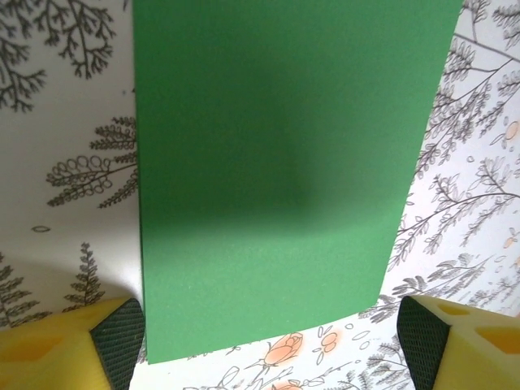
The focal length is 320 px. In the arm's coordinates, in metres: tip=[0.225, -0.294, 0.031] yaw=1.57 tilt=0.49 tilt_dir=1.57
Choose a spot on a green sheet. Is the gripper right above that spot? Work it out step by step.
Green sheet: pixel (284, 109)
Where the gripper would land: (244, 277)
Error right in the picture ≈ 0.014 m
Error up in the picture ≈ 0.054 m
Picture right, in the arm's axes = (cos(yaw), sin(yaw)) = (cos(1.57), sin(1.57)) = (0.001, 1.000)
Picture up, in the arm's axes = (-sin(yaw), cos(yaw)) = (-1.000, 0.001)
Move = error right · picture right + error up · picture up = 0.014 · (0.001, 1.000) + 0.054 · (-1.000, 0.001) = (-0.054, 0.014) m
Target = tip + move = (0.225, -0.294) + (-0.054, 0.014) = (0.171, -0.280) m
Length of the move = √((-0.054)² + 0.014²) = 0.056 m
Lined up (within 0.02 m)? 0.056 ≥ 0.02, so no
